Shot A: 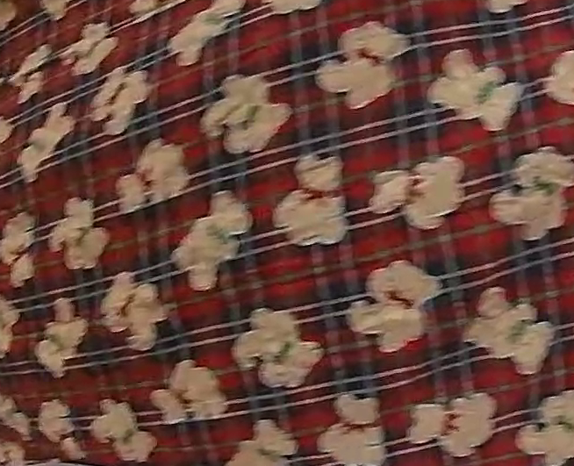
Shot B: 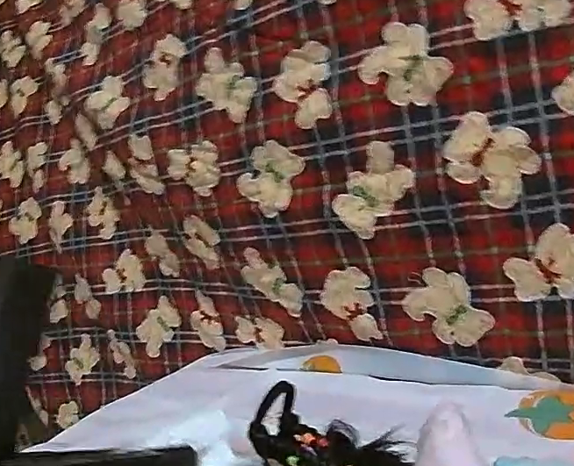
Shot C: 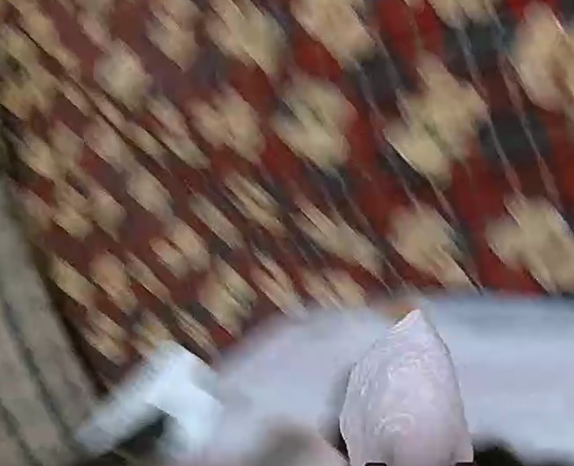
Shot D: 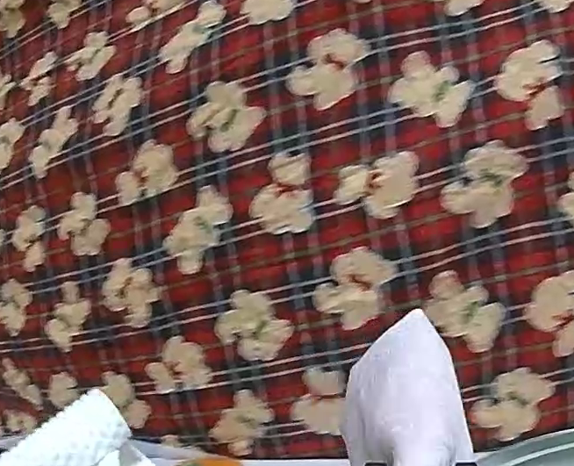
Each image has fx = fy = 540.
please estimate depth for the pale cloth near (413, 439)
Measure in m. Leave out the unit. 0.108
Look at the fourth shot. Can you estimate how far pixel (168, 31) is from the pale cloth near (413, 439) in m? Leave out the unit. 0.560
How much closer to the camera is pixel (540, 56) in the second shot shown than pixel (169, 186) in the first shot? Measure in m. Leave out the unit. 0.149
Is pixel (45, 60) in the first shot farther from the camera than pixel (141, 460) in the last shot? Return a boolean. true
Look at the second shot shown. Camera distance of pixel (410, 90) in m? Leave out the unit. 0.410
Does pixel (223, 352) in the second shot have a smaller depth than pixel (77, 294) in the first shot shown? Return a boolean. false
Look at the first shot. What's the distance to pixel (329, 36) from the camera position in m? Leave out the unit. 0.452
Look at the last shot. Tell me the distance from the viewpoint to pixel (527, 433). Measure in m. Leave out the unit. 0.453
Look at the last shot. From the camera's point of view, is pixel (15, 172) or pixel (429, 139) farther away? pixel (15, 172)
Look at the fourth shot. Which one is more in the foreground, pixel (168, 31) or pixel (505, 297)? pixel (505, 297)
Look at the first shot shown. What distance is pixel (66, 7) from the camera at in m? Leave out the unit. 0.585
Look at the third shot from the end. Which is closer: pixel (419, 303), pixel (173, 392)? pixel (419, 303)
